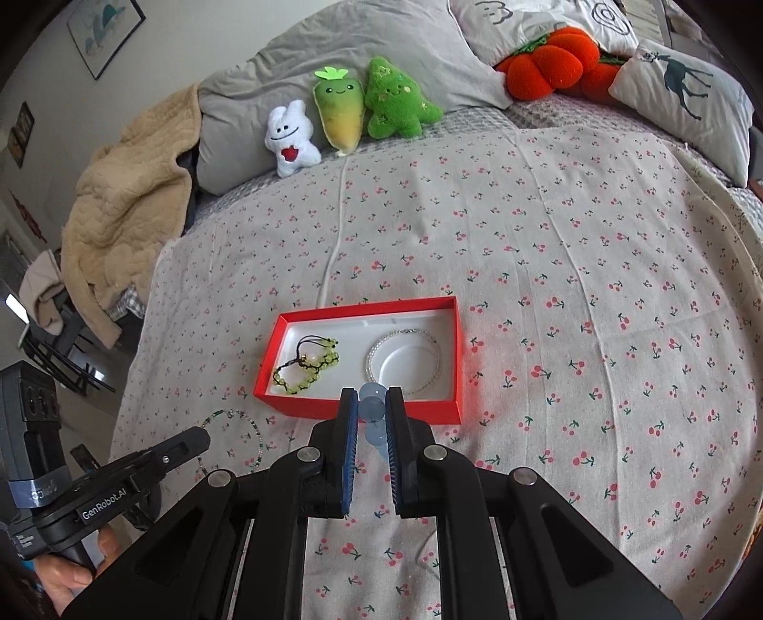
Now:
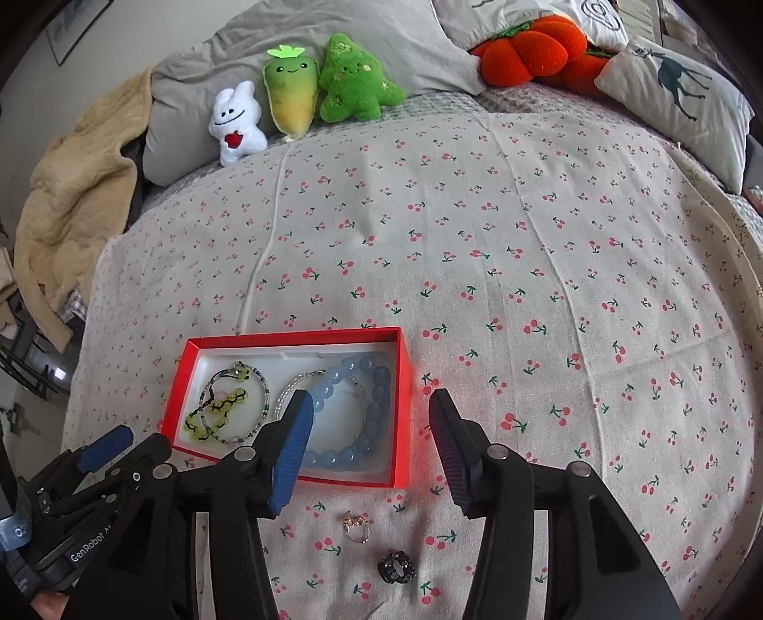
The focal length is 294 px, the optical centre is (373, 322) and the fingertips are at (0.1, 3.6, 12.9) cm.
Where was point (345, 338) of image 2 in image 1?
[415, 306]
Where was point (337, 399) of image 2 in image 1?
[412, 353]
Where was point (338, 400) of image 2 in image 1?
[412, 353]
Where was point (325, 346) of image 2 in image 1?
[399, 314]
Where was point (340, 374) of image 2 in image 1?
[413, 334]
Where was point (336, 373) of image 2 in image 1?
[409, 334]
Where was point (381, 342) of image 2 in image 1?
[443, 309]
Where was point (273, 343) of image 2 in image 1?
[355, 314]
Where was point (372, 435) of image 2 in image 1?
[439, 380]
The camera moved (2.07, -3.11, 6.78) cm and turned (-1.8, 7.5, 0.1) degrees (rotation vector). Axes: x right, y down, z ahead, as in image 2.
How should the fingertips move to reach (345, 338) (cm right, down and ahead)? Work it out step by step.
In image 1: (415, 306)
Lens distortion: small
Corrected for the turn = (415, 306) rotated by (1.8, -7.5, -0.1) degrees = (376, 297)
Parallax in y = 297 - 338 = -41 px
Pixels from centre = 297 - 322 = -25 px
Depth = (focal length * move down - pixels from centre * move ahead) / parallax = (294 * (-3.11) - (-25) * 6.78) / (-41) = (-914.34 - (-169.5)) / (-41) = -744.84 / (-41) = 18.2 cm
Right of the camera = (x - centre x) * depth / focal length = (345 - 373) * 18.2 / 294 = -1.7 cm
Down from the camera = (y - centre y) * depth / focal length = (338 - 322) * 18.2 / 294 = 1.0 cm
From the fingertips = (right, down, depth) - fingertips = (-1.7, 1.0, 18.2) - (0.1, 3.6, 12.9) = (-1.8, -2.6, 5.3) cm
Between the fingers? no
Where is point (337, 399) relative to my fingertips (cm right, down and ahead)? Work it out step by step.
In image 1: (412, 353)
Lens distortion: small
Corrected for the turn = (412, 353) rotated by (1.8, -7.5, -0.1) degrees = (373, 343)
Parallax in y = 343 - 399 = -56 px
Pixels from centre = 343 - 322 = 21 px
Depth = (focal length * move down - pixels from centre * move ahead) / parallax = (294 * (-3.11) - 21 * 6.78) / (-56) = (-914.34 - 142.38) / (-56) = -1056.72 / (-56) = 18.9 cm
Right of the camera ~ -2.4 cm
Down from the camera ~ 5.2 cm
From the fingertips = (right, down, depth) - fingertips = (-2.4, 5.2, 18.9) - (0.1, 3.6, 12.9) = (-2.5, 1.6, 6.0) cm
Between the fingers? no
